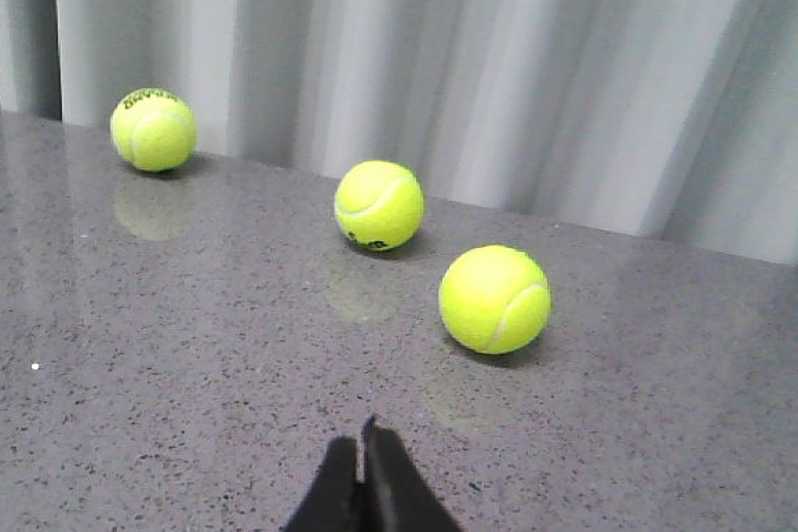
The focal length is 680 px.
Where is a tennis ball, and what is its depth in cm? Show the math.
Pixel: (492, 287)
Endpoints: (438, 299), (550, 299)
Size in pixels = 550 - 438 = 112 px
Real size ≈ 6.6 cm
Distance from the camera = focal length × real size / size in pixels = 680 × 6.6 / 112 = 40.1 cm
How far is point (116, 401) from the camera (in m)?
0.340
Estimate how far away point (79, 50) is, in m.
0.622
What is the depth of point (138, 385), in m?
0.353
